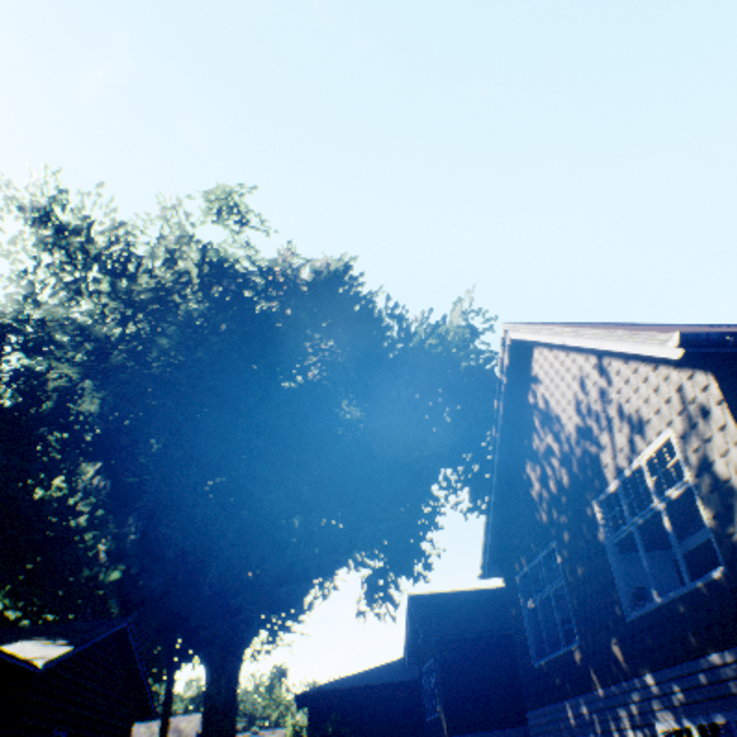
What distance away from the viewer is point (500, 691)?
23070mm

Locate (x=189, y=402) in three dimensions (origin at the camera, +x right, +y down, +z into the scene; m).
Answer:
(-8.04, 1.57, 28.37)

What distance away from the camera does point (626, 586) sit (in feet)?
31.9

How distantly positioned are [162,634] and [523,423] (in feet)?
87.1

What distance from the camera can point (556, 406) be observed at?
1217 cm

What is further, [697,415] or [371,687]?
[371,687]

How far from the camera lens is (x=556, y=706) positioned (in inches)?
484

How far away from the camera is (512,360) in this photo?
14307 mm

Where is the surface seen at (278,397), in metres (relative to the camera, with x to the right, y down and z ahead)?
(-4.05, 1.34, 28.46)

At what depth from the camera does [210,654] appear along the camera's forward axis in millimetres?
29541

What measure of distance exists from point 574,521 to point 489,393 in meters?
16.9

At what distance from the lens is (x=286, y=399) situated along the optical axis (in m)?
28.5

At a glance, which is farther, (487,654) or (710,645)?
(487,654)

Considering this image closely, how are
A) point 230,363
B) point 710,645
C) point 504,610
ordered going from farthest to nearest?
point 230,363 > point 504,610 > point 710,645

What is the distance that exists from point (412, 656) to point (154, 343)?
1916 centimetres

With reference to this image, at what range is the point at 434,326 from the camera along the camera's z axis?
3066 cm

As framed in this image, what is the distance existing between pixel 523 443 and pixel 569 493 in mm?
2667

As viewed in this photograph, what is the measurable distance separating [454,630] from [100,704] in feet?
41.5

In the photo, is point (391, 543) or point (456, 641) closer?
point (456, 641)

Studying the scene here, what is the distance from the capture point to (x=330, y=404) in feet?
101

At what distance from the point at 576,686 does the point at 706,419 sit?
6.79 metres

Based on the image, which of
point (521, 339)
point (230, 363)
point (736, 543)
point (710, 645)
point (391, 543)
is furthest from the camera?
point (391, 543)

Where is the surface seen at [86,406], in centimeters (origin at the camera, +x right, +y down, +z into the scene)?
(-1230, 167, 2779)
